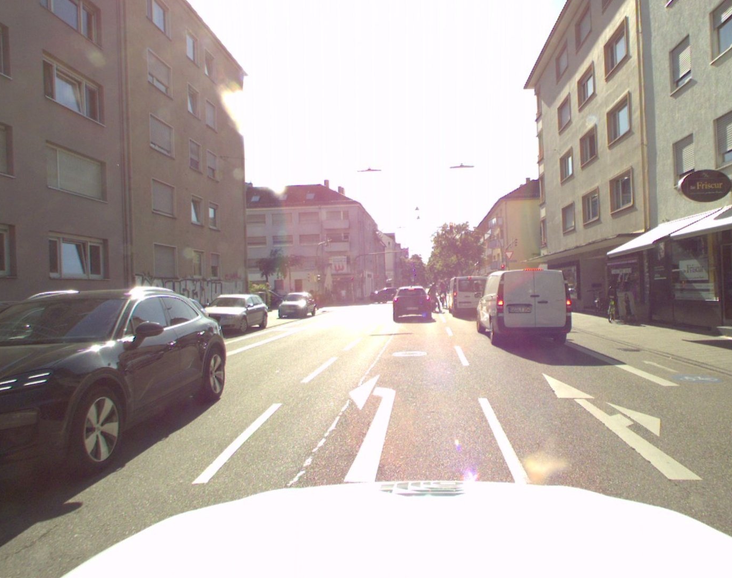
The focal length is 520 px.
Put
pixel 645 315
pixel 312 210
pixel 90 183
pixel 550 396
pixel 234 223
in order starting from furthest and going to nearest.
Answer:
pixel 312 210 > pixel 234 223 > pixel 90 183 > pixel 645 315 > pixel 550 396

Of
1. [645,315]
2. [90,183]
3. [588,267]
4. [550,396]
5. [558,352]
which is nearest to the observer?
[550,396]

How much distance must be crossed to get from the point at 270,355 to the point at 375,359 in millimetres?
2988

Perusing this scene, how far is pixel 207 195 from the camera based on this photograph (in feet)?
93.2

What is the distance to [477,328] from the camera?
1768 centimetres

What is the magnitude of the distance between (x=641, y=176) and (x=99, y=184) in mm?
19320

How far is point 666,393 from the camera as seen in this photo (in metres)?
6.61

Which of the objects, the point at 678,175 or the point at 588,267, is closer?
the point at 678,175

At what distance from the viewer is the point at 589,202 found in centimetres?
2357

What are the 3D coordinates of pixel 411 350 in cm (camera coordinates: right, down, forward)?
(113, 142, 1214)

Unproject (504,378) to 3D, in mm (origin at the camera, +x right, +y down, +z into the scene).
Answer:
(2247, 1420, 8097)

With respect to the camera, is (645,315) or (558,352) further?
(645,315)

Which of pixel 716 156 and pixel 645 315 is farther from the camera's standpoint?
pixel 645 315

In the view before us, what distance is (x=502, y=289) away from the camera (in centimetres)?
1203

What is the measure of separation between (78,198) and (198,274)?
9.62 meters

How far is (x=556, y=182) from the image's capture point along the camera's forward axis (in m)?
28.7

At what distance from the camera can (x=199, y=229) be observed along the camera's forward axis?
2739 cm

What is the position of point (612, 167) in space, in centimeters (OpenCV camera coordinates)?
(1002, -484, 2000)

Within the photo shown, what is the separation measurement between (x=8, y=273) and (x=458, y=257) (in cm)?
6204

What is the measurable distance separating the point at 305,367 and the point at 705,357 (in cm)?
770

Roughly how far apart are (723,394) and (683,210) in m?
9.94

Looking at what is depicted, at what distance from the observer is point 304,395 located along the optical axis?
7.33 m

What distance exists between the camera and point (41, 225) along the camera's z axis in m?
16.4
